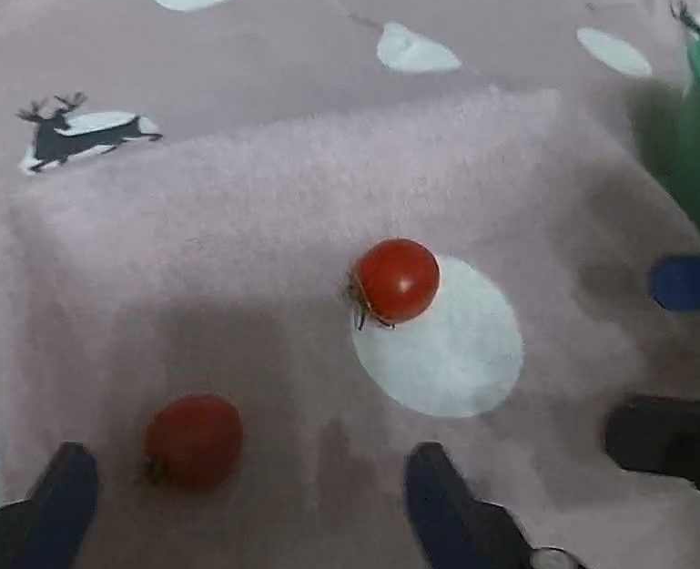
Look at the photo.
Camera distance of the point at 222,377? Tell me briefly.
Roughly 18.5 centimetres from the viewpoint.
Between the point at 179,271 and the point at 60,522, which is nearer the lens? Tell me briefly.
Closer: the point at 60,522
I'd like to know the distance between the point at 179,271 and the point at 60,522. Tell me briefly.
roughly 12.7 centimetres
